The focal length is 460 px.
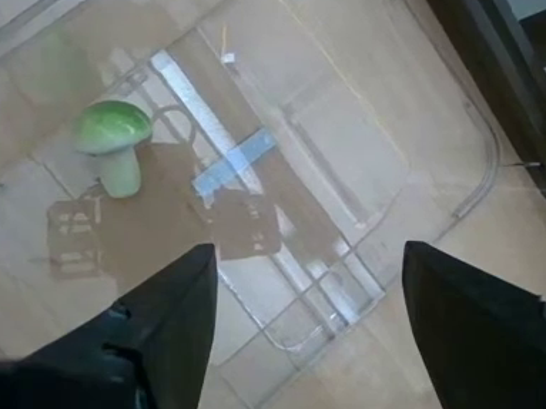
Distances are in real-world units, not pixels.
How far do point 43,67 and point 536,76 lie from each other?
0.218 m

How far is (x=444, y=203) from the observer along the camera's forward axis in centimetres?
22.8

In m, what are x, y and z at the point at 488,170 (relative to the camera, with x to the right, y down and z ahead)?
(0.108, -0.017, 0.233)

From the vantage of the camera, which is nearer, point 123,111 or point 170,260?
point 123,111

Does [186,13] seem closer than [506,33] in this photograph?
Yes

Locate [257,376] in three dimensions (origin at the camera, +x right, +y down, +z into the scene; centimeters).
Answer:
(-0.7, 7.6, 20.7)

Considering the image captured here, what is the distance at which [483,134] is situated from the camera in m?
0.232

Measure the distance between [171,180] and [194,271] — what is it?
0.110 metres

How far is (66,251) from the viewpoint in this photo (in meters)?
0.183

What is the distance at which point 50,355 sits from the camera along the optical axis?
5.9 cm

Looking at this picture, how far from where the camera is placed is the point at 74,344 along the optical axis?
62 millimetres

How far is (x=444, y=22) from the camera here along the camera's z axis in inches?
8.73

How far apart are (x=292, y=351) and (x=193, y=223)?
0.074 meters

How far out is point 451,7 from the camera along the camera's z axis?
21.6 centimetres

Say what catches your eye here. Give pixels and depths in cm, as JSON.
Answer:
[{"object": "tiny green mushroom", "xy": [113, 140], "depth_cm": 16.1}]

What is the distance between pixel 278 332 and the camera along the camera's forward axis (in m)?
0.208

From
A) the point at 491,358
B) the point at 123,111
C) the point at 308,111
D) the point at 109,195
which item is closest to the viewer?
the point at 491,358
